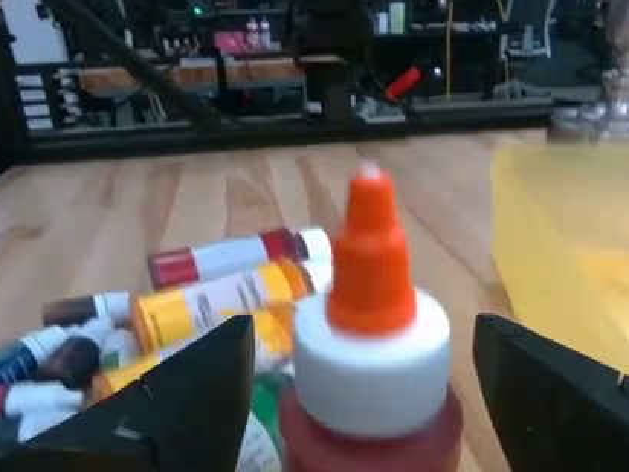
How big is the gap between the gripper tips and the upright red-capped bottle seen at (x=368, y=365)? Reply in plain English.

From the end effector fingertips to the upright red-capped bottle seen at (x=368, y=365) it is 2.9 cm.

